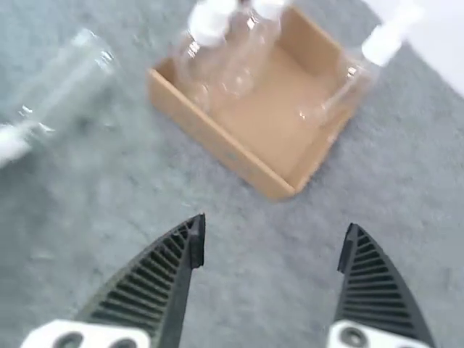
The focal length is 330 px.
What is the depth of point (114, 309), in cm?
8.5
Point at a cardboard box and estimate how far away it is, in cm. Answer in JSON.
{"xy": [259, 137], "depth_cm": 33.0}
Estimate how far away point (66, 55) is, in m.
0.31
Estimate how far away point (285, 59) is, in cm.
35.8
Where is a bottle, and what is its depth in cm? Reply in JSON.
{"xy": [48, 101], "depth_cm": 29.2}
